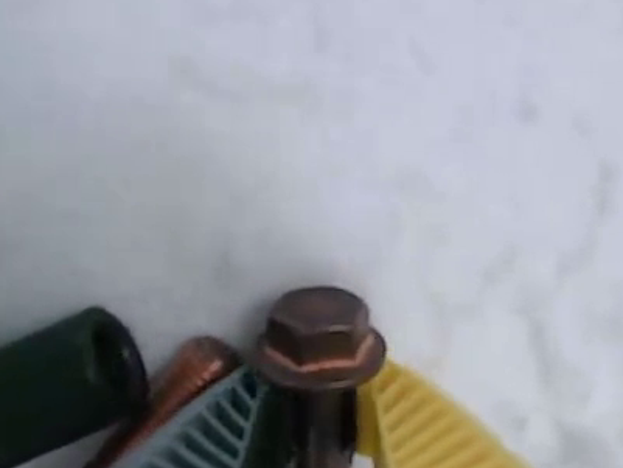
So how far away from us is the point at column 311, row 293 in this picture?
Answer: 0.121 metres.
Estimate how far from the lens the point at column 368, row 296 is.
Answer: 0.123 metres.
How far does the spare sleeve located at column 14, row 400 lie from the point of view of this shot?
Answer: 0.113 metres.
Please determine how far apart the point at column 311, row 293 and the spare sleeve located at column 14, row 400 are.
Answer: 0.050 metres.
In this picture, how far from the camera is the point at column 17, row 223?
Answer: 0.122 metres.
